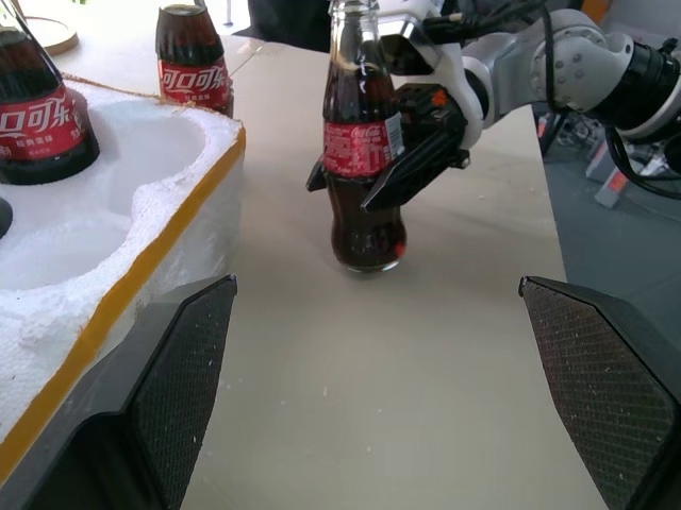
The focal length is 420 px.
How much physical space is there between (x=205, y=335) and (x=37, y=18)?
74.1 cm

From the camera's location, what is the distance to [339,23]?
22.4cm

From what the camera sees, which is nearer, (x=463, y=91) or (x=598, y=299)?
(x=598, y=299)

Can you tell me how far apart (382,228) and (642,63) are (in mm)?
223

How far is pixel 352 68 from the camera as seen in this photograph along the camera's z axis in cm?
22.8

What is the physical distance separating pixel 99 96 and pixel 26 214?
8.9cm

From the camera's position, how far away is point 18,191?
0.780 feet

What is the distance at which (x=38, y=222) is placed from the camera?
22.3 cm

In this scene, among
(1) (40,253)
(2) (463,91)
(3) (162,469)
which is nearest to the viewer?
(3) (162,469)

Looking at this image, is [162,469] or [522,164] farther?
[522,164]

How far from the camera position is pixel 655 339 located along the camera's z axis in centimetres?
6.7

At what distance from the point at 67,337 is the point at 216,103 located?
0.23 meters

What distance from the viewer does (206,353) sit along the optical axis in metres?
0.08

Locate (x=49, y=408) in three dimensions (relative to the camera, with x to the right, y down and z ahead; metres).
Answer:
(-0.098, 0.052, 0.142)

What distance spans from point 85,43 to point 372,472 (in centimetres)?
65.9

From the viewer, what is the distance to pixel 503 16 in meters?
0.25

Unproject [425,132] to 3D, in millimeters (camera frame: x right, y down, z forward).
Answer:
(55, -81, 270)

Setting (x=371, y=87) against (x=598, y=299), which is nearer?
(x=598, y=299)

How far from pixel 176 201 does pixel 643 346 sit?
0.20 metres

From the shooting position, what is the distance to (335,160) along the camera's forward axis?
10.04 inches

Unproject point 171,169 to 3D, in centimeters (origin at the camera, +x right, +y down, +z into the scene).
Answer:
(-10.0, -5.2, 25.0)

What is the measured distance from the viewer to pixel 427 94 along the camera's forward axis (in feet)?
0.90

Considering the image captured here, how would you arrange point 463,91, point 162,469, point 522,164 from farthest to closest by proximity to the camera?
1. point 522,164
2. point 463,91
3. point 162,469
